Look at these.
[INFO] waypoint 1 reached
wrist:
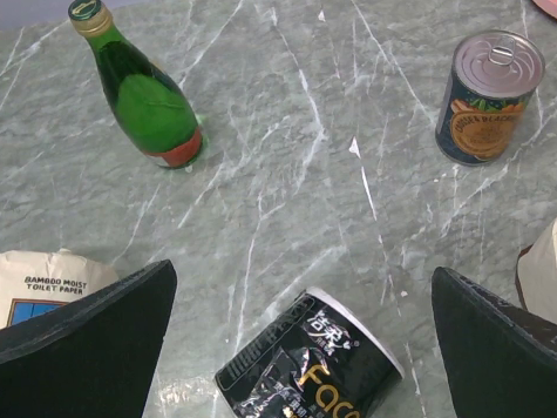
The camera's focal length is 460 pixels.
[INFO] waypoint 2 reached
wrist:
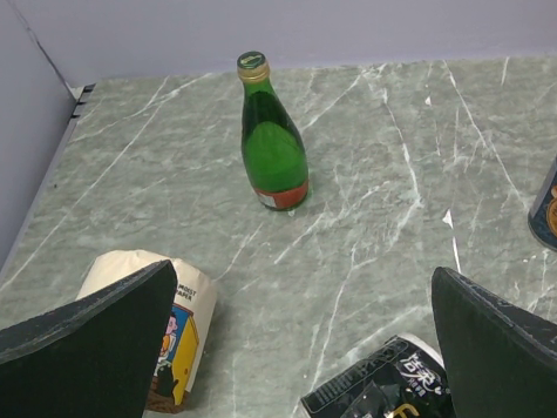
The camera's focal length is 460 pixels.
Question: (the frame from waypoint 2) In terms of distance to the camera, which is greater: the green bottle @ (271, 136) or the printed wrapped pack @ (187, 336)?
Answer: the green bottle

